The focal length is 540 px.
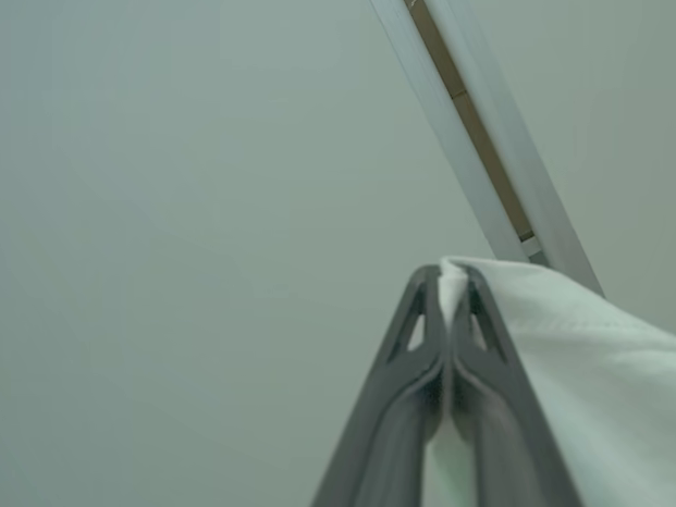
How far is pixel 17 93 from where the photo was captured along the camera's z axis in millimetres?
552

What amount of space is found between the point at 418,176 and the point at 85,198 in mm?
319

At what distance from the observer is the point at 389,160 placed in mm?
536

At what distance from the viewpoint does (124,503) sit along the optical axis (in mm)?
531

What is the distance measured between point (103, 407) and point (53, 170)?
0.751ft

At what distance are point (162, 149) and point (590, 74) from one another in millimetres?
440

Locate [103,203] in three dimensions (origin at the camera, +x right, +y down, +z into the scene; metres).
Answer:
(-0.218, -0.047, 0.544)

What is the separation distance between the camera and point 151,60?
54.9cm

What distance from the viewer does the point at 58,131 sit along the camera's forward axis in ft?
1.801

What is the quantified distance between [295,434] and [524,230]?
0.307 metres

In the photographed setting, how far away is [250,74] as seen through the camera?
0.545 m

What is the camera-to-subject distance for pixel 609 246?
51.5 cm

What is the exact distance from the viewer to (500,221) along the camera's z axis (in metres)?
0.529

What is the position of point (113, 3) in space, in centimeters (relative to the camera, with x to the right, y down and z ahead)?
(-21.5, -24.3, 55.3)

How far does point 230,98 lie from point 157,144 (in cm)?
8.2

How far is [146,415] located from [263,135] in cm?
28.9

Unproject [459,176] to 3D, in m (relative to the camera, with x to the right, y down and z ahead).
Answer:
(0.125, -0.079, 0.533)

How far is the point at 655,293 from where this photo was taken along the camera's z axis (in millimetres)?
510
